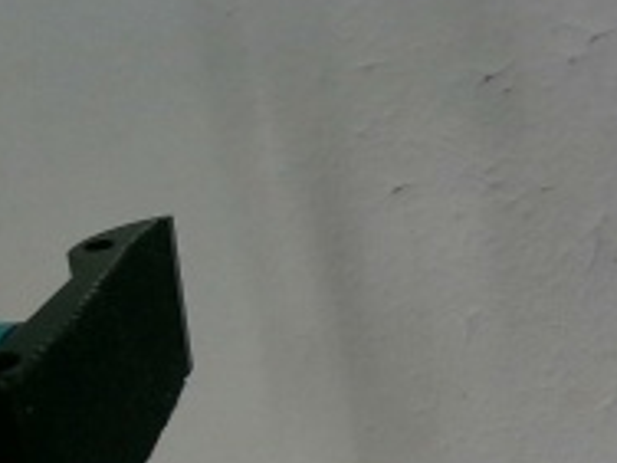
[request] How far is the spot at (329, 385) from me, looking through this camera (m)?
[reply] Approximately 0.188 m.
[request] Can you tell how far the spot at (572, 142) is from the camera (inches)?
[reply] It's 6.6 in away.
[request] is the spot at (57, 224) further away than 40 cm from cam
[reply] no
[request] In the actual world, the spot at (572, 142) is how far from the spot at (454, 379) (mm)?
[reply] About 69 mm apart.
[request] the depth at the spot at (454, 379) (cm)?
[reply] Looks like 18.8 cm.
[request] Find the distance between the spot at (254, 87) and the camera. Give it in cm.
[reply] It's roughly 16.7 cm from the lens.
